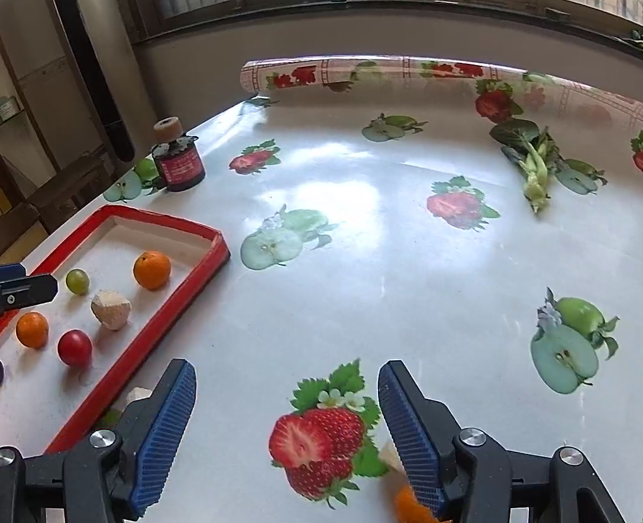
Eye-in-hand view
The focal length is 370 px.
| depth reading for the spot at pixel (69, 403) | 225 millimetres |
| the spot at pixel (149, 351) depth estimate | 256 millimetres |
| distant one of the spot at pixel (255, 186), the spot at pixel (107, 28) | the spot at pixel (107, 28) |
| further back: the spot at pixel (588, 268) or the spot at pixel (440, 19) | the spot at pixel (440, 19) |
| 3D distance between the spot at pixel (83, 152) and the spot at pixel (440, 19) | 1962 millimetres |
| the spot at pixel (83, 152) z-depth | 1742 millimetres |
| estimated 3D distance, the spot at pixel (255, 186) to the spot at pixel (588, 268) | 361 millimetres |
